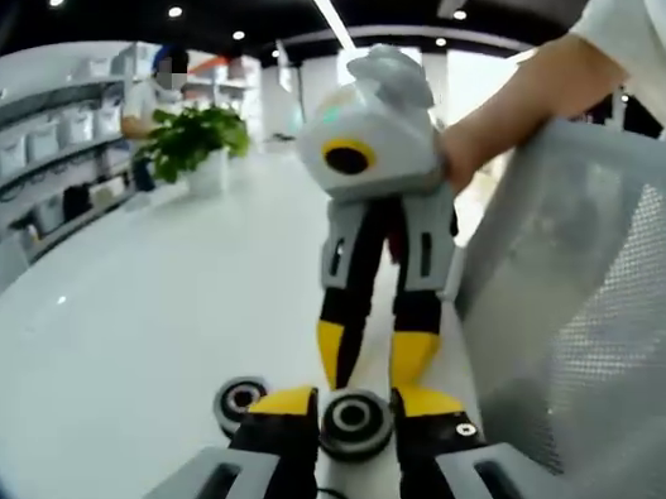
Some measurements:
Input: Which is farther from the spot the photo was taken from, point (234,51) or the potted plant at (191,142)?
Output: point (234,51)
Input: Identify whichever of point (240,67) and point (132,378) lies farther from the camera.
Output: point (240,67)
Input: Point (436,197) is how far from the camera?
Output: 14.5 cm
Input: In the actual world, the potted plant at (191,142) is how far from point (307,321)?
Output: 66.2 cm
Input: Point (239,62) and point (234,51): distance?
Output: 38.7 cm
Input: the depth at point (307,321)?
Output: 22.2 cm
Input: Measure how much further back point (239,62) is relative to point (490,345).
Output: 314.3 cm
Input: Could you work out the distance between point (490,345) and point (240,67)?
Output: 459.9 cm
